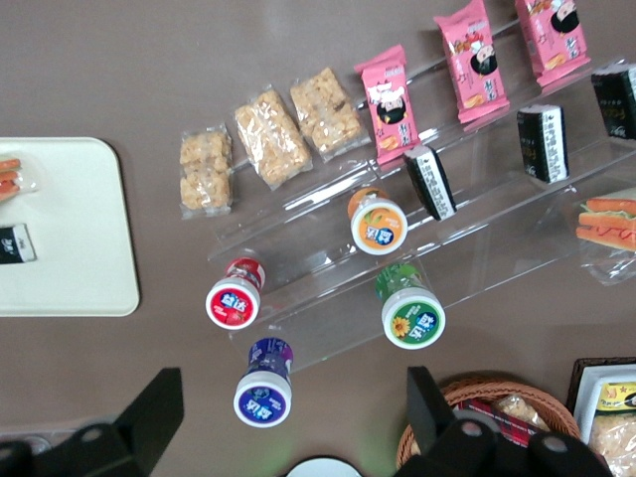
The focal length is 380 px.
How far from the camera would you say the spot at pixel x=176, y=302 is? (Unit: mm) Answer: 586 millimetres
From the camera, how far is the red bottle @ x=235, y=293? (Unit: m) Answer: 0.394 metres
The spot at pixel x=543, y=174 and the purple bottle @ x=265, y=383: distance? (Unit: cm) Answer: 34.8 centimetres
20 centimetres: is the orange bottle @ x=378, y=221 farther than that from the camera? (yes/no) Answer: Yes
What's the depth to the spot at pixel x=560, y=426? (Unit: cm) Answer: 60.9 centimetres
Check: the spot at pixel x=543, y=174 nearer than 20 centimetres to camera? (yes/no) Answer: No
